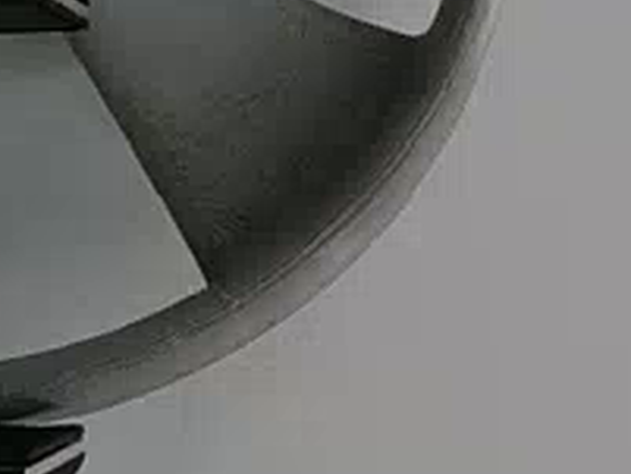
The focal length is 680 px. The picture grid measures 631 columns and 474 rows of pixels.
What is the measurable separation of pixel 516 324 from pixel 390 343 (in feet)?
0.161

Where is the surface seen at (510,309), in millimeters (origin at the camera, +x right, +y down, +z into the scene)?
(75, 28, 256)

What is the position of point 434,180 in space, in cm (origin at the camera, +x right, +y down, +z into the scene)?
(4.7, -2.2, 26.2)

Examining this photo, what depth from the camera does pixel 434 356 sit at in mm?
257

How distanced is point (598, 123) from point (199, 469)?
8.01 inches

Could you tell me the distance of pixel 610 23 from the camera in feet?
0.858

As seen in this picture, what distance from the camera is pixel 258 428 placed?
0.259 meters

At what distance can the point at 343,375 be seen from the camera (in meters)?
0.259

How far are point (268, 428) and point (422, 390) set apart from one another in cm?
5.9

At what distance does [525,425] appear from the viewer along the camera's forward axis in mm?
253

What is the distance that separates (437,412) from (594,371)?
0.063 meters

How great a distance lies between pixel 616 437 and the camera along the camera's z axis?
0.250 m

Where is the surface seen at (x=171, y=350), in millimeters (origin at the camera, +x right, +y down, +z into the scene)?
(-27, 21, 132)

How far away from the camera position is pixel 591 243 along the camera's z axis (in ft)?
0.839

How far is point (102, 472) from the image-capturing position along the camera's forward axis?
26.1 centimetres

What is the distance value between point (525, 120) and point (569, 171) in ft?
0.087

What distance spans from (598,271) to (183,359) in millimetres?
182

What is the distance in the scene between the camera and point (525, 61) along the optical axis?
0.861 feet
